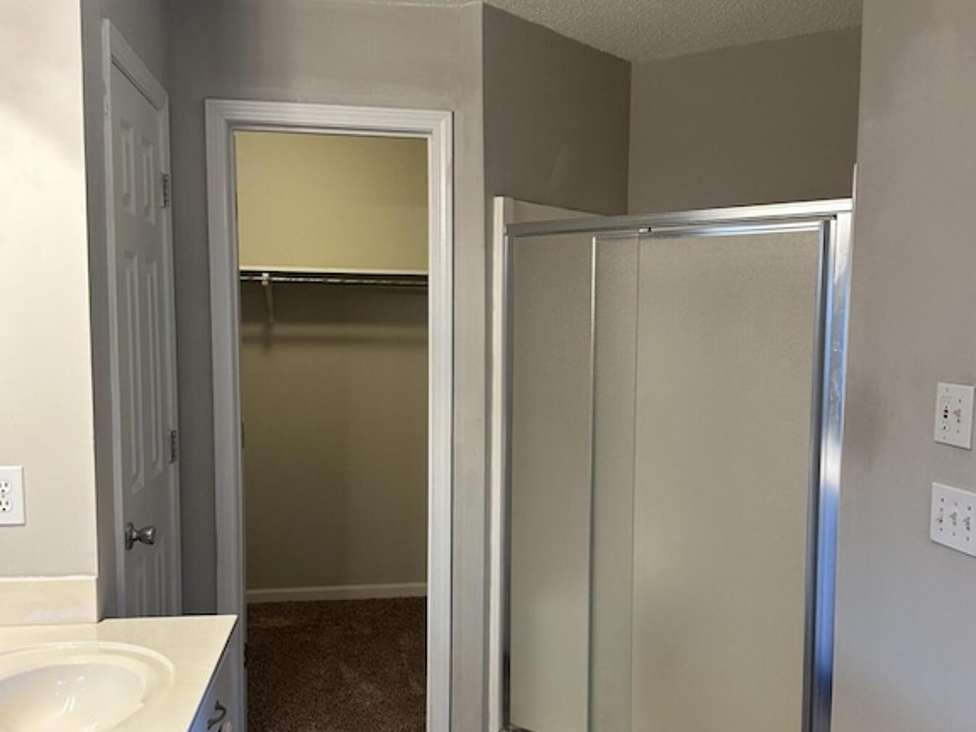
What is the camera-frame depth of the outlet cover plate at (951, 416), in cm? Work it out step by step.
Opposite edges: (956, 384), (952, 447)
Actual span across the view ≈ 12.7 cm
Span in pixels = √((956 - 952)² + (447 - 384)²) = 63 px
Focal length ≈ 930 px
Depth = focal length · actual span / span in pixels = 930 · 12.7 / 63 = 187.5 cm
